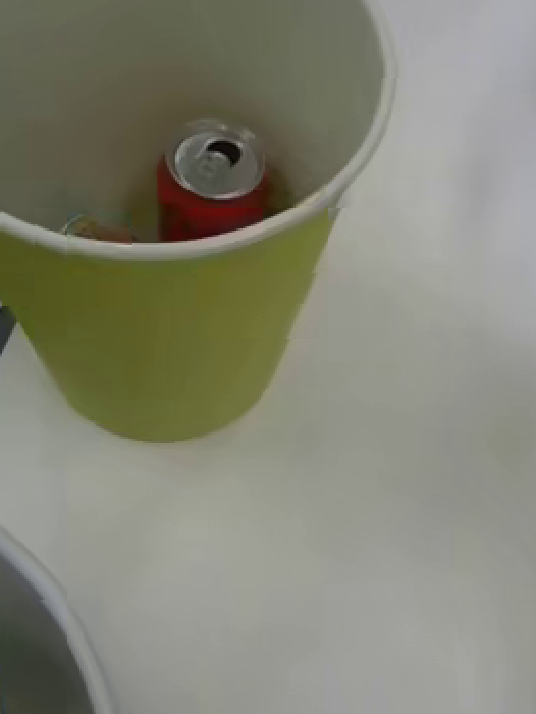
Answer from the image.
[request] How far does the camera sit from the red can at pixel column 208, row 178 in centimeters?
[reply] 43.4 centimetres
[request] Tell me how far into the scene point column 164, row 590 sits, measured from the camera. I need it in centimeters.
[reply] 46.8 centimetres
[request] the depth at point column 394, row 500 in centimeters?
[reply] 51.1 centimetres
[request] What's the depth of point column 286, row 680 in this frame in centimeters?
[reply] 44.7 centimetres
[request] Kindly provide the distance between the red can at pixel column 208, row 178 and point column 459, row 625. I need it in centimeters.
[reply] 29.8 centimetres
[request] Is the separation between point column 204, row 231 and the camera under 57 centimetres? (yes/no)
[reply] yes
